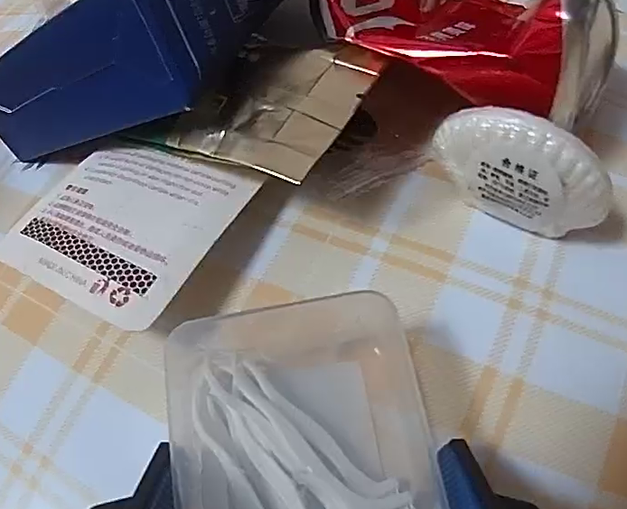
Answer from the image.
How distant is the spot at (155,190) from the spot at (276,70), in metres? -> 0.05
How far does the spot at (566,160) sit from the spot at (400,251), in metres? -> 0.05
Find the distance between the spot at (22,170) and the camera. (Unit: metres) -> 0.21
Find out if the spot at (566,160) is farther than 0.3m from the camera -> no
